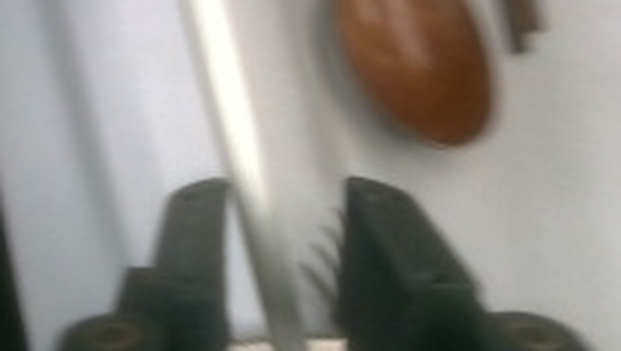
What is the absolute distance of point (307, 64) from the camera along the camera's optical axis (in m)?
0.186

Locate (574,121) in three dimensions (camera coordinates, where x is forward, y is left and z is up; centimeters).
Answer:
(20.6, -7.8, 1.6)

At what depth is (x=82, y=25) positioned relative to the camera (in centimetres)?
17.1

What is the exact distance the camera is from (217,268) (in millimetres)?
79

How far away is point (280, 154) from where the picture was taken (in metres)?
0.180

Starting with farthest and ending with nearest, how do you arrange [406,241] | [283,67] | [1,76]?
[283,67] → [1,76] → [406,241]

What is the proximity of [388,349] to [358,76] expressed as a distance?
0.103 meters

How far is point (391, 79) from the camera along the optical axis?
6.80 inches

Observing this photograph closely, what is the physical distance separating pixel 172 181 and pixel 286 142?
0.033 meters

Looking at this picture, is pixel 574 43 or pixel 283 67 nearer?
pixel 283 67

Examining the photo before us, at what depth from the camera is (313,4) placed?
0.189 meters

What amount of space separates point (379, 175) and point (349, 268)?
89 millimetres

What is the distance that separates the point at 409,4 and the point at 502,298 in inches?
3.38

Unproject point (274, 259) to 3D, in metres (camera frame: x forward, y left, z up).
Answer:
(0.116, 0.007, -0.015)

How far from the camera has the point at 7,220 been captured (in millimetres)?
159

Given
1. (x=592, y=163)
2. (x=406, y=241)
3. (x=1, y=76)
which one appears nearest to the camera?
(x=406, y=241)

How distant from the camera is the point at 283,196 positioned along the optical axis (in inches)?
7.05

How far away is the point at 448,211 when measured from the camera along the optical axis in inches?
7.52

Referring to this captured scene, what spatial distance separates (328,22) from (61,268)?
0.100 m

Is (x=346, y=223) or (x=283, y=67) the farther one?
(x=283, y=67)

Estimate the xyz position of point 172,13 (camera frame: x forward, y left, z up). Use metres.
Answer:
(0.178, 0.038, 0.045)

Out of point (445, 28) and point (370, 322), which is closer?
point (370, 322)

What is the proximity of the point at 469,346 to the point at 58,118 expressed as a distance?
0.128 metres
